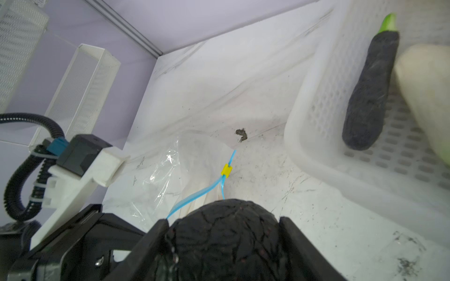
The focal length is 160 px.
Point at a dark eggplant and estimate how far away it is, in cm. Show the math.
Pixel: (369, 92)
Edge pixels: (358, 150), (386, 15)
Apparent size = sqrt((386 - 358)^2 + (150 - 15)^2) = 138 px
True size: about 17.0 cm
Distance from the camera = focal length * true size / apparent size = 160 * 17.0 / 138 = 19.7 cm
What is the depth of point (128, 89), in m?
0.658
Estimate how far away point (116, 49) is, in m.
0.614
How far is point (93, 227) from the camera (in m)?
0.152
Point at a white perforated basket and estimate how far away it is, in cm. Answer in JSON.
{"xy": [314, 121], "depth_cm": 17.3}
